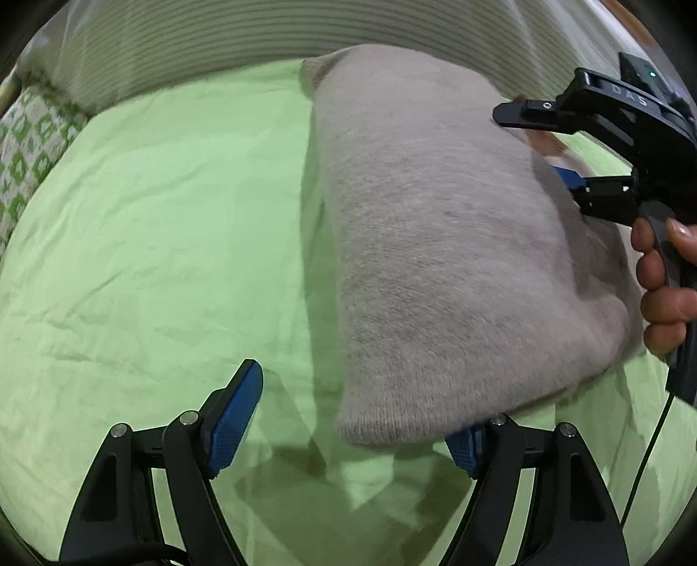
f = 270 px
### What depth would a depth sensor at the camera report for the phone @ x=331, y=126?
No phone in this image

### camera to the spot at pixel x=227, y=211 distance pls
15.8 centimeters

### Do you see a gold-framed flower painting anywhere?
No

